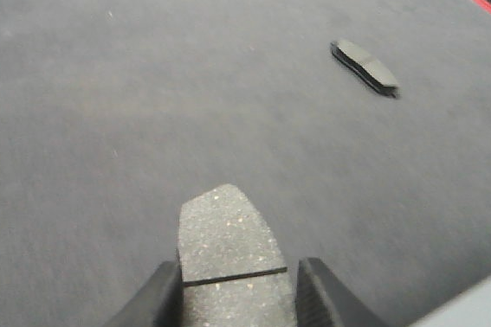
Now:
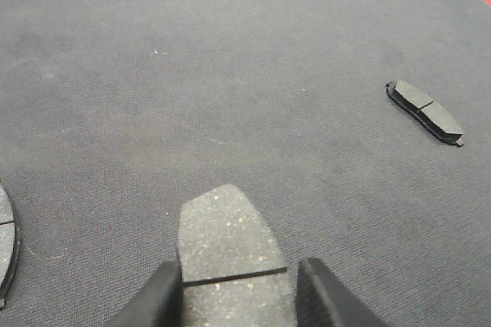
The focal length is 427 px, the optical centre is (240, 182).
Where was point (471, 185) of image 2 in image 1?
[403, 130]
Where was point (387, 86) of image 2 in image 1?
[331, 45]
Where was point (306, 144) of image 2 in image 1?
[251, 95]
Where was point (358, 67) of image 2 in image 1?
[306, 29]
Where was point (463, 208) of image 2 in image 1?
[394, 149]
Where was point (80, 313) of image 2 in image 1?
[32, 235]
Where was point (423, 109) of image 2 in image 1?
[363, 65]
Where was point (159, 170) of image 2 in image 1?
[110, 117]
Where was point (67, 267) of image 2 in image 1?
[21, 197]
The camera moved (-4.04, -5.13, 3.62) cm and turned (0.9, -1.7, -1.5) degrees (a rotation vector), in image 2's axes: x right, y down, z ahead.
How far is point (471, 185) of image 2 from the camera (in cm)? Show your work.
Same point in image 1: (403, 130)
Lens distortion: small
Without the rotation = (403, 130) rotated by (-0.9, 1.7, 1.5) degrees = (419, 141)
Disparity in x = 419 - 471 = -52 px
Pixels from centre = 419 - 240 = 179 px
Depth = (focal length × move right - pixels from centre × move ahead) / disparity = (427 × (-4.04) - 179 × 3.62) / (-52) = (-1725.08 - 647.98) / (-52) = -2373.06 / (-52) = 45.6 cm
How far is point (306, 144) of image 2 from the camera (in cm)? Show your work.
Same point in image 1: (251, 95)
Lens distortion: small
Without the rotation = (251, 95) rotated by (-0.9, 1.7, 1.5) degrees = (266, 102)
Disparity in y = 102 - 144 = -42 px
Pixels from centre = 102 - 182 = -80 px
Depth = (focal length × move down - pixels from centre × move ahead) / disparity = (427 × (-5.13) - (-80) × 3.62) / (-42) = (-2190.51 - (-289.6)) / (-42) = -1900.91 / (-42) = 45.3 cm
